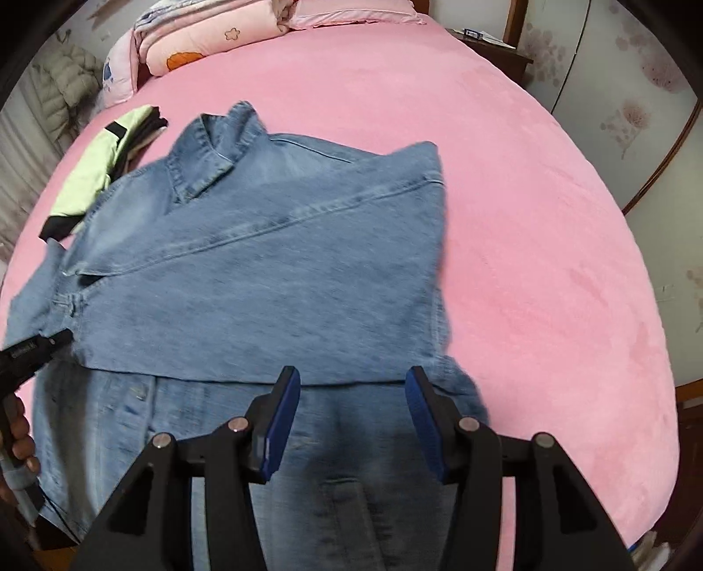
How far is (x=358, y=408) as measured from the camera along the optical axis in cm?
15.4

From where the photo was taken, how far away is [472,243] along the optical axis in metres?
0.223

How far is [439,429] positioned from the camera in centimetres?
7.3

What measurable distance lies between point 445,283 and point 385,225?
0.219 feet

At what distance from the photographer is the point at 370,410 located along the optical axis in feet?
0.500

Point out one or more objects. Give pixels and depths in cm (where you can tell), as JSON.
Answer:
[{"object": "collar", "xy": [215, 154], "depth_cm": 28.6}, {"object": "jacket", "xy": [263, 272], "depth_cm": 19.5}, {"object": "wooden nightstand", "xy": [493, 48]}]

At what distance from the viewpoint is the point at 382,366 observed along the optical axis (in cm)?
16.2

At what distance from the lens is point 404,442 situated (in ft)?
0.464

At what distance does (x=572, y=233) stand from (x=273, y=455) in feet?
1.138

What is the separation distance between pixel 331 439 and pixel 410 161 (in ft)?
0.729

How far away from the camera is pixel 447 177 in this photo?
0.260m

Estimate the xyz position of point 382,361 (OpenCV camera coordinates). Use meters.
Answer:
(0.019, 0.036, 0.163)

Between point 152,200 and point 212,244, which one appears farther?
point 152,200

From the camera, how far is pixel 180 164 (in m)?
0.287

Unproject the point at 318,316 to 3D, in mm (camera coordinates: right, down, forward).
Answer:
(-22, 9, 177)

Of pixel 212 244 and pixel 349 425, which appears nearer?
pixel 349 425

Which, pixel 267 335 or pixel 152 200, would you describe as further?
pixel 152 200

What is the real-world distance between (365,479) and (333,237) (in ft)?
0.545
